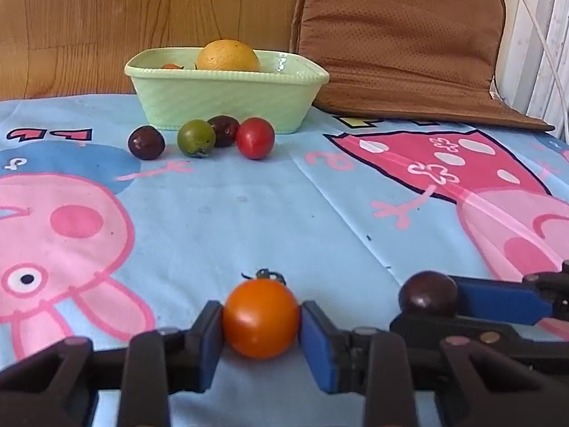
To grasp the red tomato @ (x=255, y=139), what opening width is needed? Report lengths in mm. 26 mm
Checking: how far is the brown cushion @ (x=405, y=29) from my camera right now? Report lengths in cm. 52 cm
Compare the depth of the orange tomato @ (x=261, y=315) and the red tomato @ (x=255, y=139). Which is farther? the red tomato
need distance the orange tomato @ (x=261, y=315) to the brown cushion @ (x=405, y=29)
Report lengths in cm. 52 cm
